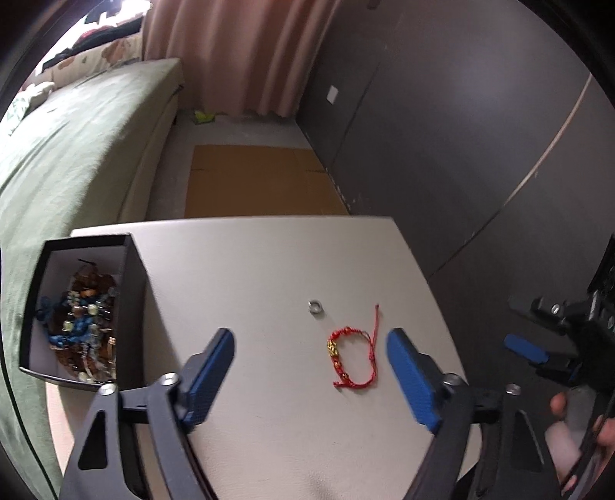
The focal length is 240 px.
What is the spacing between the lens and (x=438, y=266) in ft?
2.007

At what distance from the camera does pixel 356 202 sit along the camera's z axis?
0.956 m

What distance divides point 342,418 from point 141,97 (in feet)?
2.727

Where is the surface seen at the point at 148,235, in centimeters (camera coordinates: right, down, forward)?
(-16.9, -3.3, 20.6)

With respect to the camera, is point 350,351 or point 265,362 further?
point 350,351

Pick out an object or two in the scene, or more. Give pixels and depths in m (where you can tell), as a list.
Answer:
- red cord bracelet (352,362)
- desk (250,269): 0.223 m

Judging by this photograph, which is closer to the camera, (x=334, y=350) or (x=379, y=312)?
(x=334, y=350)

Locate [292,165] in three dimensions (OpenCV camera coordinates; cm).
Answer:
(-8.6, -50.5, 110.2)

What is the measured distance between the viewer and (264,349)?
185mm

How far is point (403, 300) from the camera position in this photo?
253 mm

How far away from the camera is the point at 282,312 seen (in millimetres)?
209

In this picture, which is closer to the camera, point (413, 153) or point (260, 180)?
point (413, 153)

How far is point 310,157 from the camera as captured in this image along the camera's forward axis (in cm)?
119.8

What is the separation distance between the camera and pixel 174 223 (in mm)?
223

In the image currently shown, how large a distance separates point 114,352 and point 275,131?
148.7cm

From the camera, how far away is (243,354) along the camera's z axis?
0.583 ft

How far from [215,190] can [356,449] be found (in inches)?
37.50
